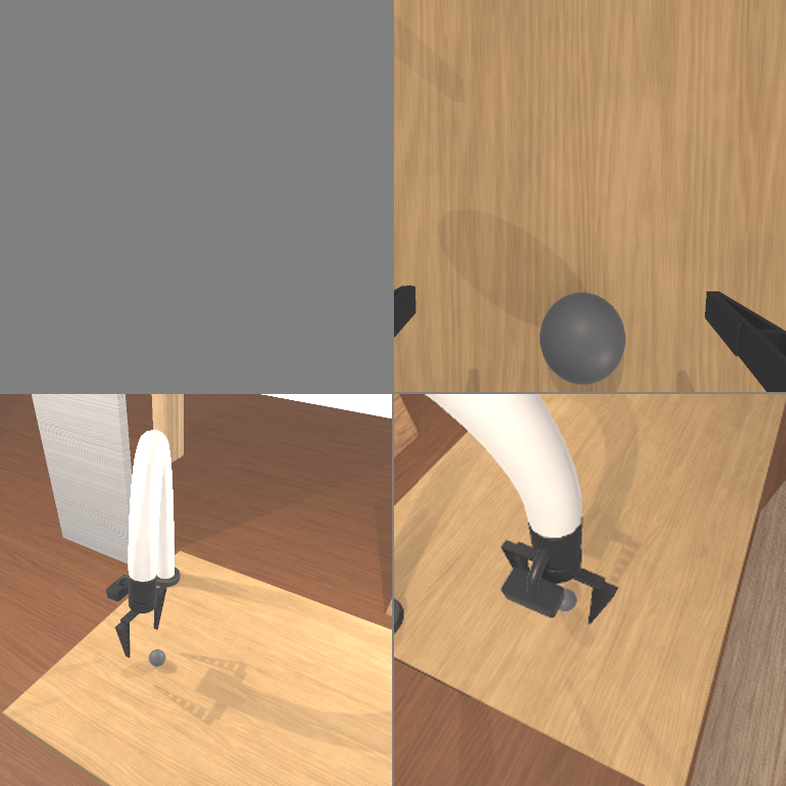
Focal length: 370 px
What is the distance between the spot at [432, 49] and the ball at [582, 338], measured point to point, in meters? 0.162 m
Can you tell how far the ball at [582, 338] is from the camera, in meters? 0.162 m
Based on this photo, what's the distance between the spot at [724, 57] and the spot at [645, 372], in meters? 0.174 m
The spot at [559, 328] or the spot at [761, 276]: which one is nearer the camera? The spot at [559, 328]
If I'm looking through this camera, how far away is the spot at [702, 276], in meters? 0.204 m
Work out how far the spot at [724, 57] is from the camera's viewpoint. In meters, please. 0.195 m
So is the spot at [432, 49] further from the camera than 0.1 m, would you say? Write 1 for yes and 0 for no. 1
